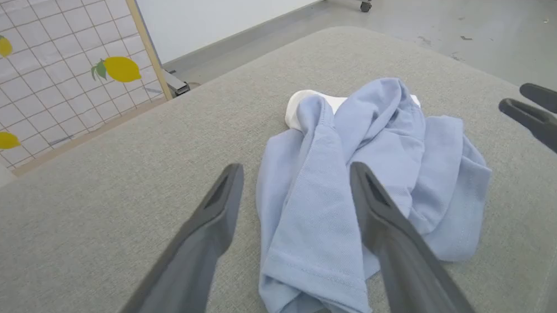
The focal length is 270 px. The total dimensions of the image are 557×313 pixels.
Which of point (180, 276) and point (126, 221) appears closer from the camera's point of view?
point (180, 276)

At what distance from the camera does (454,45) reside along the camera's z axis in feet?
4.411

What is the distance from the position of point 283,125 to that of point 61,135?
74.2 cm

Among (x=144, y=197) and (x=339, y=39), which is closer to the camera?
(x=144, y=197)

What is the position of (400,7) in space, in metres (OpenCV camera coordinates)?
(0.777, -0.952, 1.663)

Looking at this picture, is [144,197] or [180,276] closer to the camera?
[180,276]

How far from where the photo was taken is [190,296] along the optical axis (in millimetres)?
64

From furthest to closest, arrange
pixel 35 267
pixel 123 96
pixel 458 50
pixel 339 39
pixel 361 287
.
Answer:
pixel 458 50, pixel 123 96, pixel 339 39, pixel 35 267, pixel 361 287

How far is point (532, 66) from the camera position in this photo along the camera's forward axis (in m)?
1.212

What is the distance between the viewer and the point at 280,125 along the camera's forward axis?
33.6 centimetres

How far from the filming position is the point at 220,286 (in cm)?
21.2

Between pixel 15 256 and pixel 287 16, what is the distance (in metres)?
1.597

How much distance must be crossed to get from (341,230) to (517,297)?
0.169m

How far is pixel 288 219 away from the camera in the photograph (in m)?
0.193

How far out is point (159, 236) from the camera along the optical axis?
24.2 centimetres

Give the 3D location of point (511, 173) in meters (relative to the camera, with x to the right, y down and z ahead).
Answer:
(0.261, 0.019, 0.288)

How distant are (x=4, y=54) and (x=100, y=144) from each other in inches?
19.63

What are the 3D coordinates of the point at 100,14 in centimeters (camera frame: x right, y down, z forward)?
(-44.4, -35.5, 66.7)

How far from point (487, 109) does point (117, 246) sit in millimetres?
471

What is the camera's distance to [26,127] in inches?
26.97

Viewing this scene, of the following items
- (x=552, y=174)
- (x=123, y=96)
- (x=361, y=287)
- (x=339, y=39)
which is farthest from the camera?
(x=123, y=96)

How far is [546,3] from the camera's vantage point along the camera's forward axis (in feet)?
5.659

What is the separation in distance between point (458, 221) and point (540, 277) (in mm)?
82
